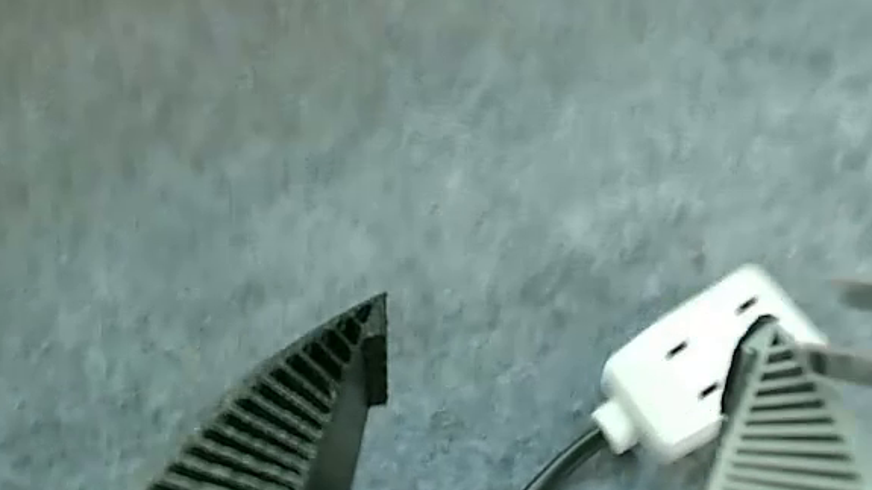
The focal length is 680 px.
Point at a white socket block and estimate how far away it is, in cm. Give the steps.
Position in the image: (687, 369)
Edges: (607, 441), (788, 296)
Size in pixels = √((788 − 607)² + (441 − 296)²) = 232 px
True size ≈ 5.9 cm
Depth = focal length × true size / size in pixels = 680 × 5.9 / 232 = 17.3 cm
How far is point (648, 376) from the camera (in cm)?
17.3
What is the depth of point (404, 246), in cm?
21.9
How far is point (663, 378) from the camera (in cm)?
17.2
